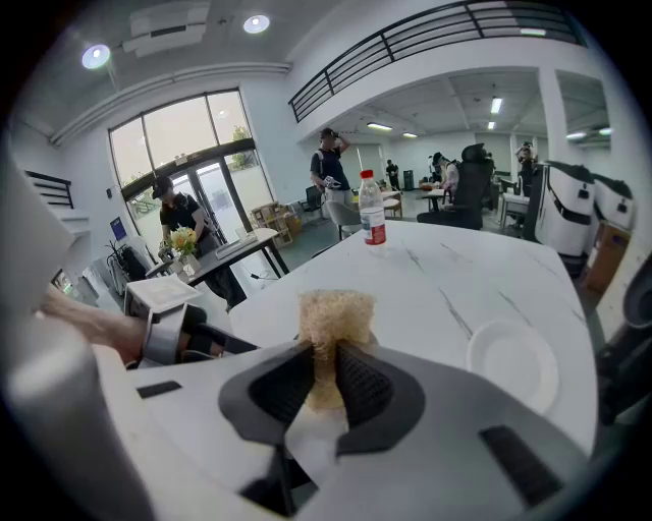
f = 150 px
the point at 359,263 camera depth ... 415 mm
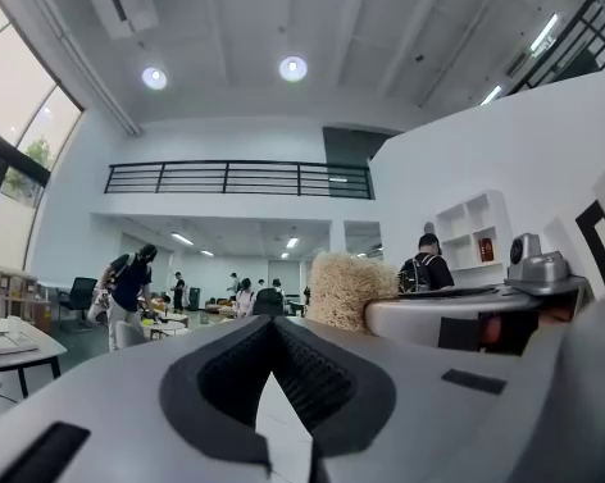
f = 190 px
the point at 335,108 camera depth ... 4249 mm
